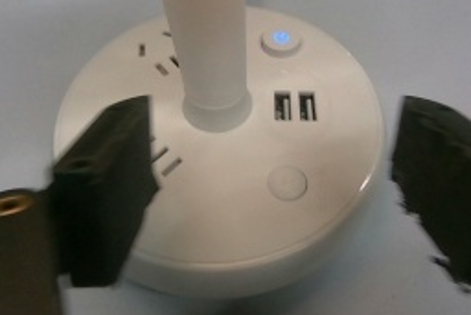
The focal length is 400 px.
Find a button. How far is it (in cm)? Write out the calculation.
Pixel: (287, 179)
Edges: (269, 183), (306, 183)
Apparent size = 306 - 269 = 37 px
Physical size ≈ 1.1 cm
Distance = focal length · physical size / apparent size = 400 · 1.1 / 37 = 11.9 cm
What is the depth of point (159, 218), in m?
0.118
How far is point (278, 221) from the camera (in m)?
0.117
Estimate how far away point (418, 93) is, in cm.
18.2
